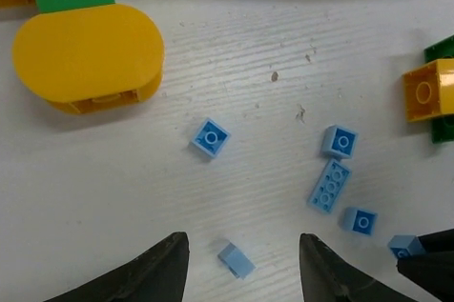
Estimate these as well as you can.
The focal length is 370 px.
Does the tiny light blue brick at column 340, row 140 have a width larger than 0.03 meters?
Options: Yes | No
No
Would the tiny light blue brick at column 340, row 140 have to shift to the right or to the left to be centred horizontally in the shot?
Options: right | left
left
